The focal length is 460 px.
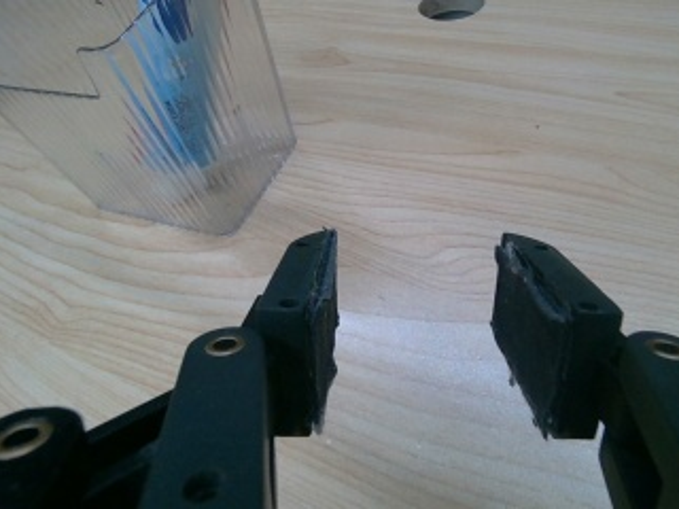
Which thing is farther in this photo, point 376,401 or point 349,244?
point 349,244

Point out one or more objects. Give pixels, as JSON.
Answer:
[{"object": "clear cup", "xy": [141, 117]}]

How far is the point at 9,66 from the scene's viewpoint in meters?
0.226

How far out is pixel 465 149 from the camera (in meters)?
0.243

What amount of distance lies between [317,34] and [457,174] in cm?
19.0

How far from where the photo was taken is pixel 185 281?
230 mm

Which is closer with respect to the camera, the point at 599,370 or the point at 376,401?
the point at 599,370

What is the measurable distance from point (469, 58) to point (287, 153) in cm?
13.6

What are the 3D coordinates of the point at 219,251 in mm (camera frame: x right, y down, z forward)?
(-59, -2, 237)

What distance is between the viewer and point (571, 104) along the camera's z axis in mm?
246

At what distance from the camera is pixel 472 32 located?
0.311 metres

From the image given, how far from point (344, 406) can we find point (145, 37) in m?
0.150

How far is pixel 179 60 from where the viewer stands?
181 mm

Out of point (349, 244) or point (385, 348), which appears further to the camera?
point (349, 244)

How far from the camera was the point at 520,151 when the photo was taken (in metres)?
0.233

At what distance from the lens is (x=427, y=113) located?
10.56 inches

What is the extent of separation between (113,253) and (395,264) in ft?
0.496

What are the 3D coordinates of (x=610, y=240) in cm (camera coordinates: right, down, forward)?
(11.7, -0.6, 19.0)
